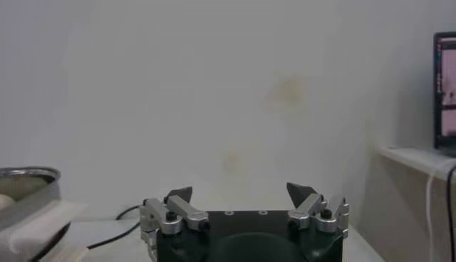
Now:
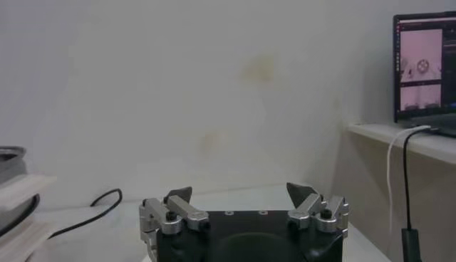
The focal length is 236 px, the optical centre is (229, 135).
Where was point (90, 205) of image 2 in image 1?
[116, 218]
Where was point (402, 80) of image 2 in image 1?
[443, 103]
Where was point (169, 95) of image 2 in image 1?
[195, 114]
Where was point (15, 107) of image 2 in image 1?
[54, 125]
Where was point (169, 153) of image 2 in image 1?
[193, 172]
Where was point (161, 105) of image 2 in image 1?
[186, 124]
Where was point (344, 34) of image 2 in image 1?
[377, 53]
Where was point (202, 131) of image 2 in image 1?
[226, 151]
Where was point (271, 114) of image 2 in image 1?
[297, 135]
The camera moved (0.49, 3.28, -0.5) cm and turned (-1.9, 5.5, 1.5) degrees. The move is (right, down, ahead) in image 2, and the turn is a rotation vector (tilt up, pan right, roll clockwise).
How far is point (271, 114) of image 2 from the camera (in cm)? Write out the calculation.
Match in image 1: (297, 135)
Lens distortion: small
With the camera's turn undone = (297, 135) rotated by (1.9, -5.5, -1.5) degrees = (273, 126)
Disparity in y = 126 - 114 = 12 px
Pixels from centre = 126 - 135 = -9 px
Depth = (focal length * move down - pixels from centre * move ahead) / disparity = (236 * 3.28 - (-9) * (-0.5)) / 12 = (774.08 - 4.5) / 12 = 769.58 / 12 = 64.1 cm
